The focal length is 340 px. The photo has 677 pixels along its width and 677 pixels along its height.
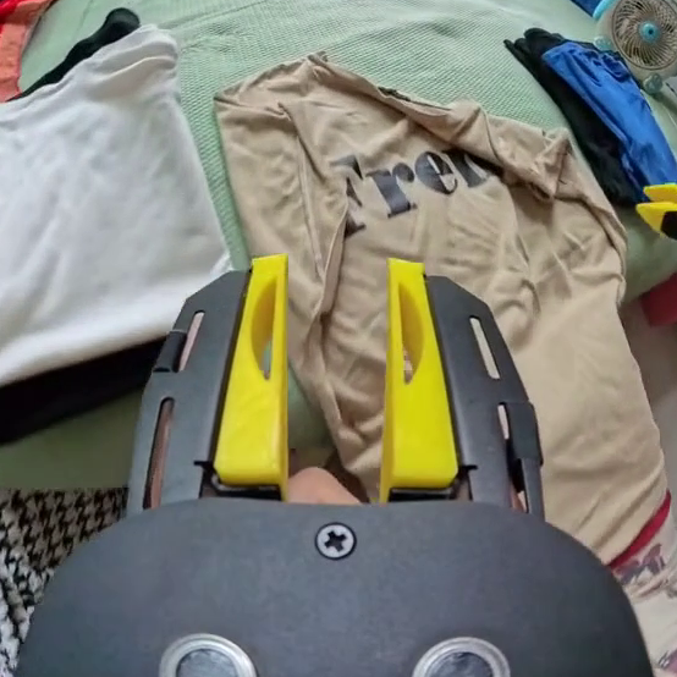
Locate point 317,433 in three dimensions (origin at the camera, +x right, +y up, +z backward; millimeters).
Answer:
(-20, -89, -316)

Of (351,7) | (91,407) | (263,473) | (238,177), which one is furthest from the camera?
(351,7)

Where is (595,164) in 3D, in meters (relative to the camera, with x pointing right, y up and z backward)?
(0.420, 0.263, -0.408)

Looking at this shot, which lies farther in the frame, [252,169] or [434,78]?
[434,78]

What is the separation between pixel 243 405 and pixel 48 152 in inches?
13.98

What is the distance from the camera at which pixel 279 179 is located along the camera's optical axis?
13.55 inches

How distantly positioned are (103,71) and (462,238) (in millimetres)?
446

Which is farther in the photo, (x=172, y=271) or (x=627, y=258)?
(x=627, y=258)

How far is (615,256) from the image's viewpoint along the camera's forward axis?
14.92 inches

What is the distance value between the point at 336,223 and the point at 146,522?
333mm

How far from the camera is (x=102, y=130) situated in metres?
0.244

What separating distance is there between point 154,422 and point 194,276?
23.3 cm

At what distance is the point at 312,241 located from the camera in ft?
1.101

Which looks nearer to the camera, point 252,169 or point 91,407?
point 91,407

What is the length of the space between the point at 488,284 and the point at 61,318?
1.357 ft

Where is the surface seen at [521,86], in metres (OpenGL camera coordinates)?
(0.330, 0.433, -0.443)

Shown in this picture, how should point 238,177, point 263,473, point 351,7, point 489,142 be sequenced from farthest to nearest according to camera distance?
point 351,7
point 489,142
point 238,177
point 263,473

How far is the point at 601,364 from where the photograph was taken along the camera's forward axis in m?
0.334

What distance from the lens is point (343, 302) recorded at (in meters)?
0.329

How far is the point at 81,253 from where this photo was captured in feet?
0.781

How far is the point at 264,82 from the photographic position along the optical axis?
1.188 feet

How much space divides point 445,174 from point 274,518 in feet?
1.405

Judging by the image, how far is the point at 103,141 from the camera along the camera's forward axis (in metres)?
0.245
